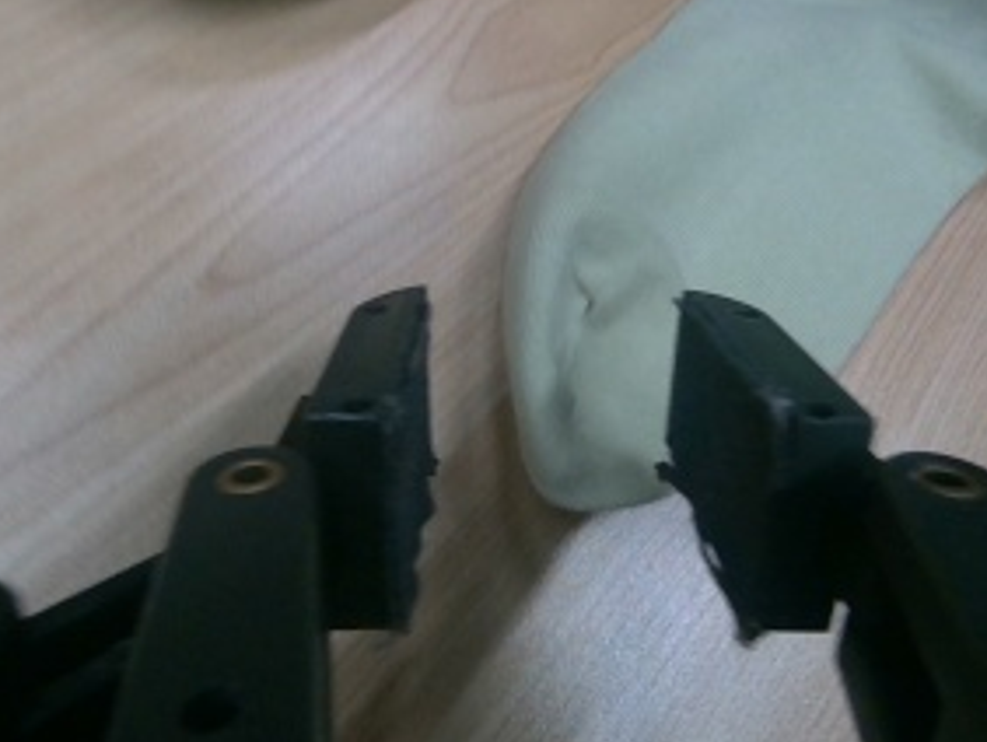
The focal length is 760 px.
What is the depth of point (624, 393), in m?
0.11
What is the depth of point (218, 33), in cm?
14.3
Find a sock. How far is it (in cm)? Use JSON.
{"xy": [754, 176], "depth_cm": 15.3}
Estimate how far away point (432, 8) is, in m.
0.16
